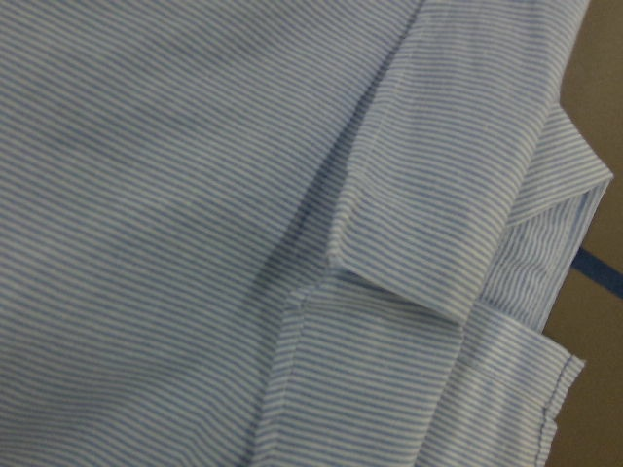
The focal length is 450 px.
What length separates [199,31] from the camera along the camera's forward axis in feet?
0.512

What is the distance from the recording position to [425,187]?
0.551 feet

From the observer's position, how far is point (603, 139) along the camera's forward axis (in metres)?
0.196

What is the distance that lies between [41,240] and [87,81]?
0.176 feet

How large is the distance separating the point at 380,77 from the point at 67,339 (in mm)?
140

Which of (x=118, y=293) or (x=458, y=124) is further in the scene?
(x=458, y=124)

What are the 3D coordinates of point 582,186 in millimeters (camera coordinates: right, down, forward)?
(113, -19, 188)

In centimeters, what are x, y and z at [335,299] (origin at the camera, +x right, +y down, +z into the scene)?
(0.8, 2.3, 15.6)

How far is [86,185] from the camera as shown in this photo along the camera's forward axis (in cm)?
14.5

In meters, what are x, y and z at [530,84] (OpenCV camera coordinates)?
(0.087, -0.060, 0.181)

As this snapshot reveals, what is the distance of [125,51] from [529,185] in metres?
0.159

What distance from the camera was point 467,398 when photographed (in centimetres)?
17.6

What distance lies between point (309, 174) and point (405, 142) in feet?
0.128

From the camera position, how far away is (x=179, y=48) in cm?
15.5

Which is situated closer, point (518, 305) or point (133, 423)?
point (133, 423)

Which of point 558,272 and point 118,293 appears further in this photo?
point 558,272

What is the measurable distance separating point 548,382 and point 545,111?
11.0 centimetres

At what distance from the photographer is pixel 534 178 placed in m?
0.183

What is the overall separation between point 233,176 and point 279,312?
0.050 meters

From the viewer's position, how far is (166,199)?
14.7cm

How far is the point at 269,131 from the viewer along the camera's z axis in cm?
16.0
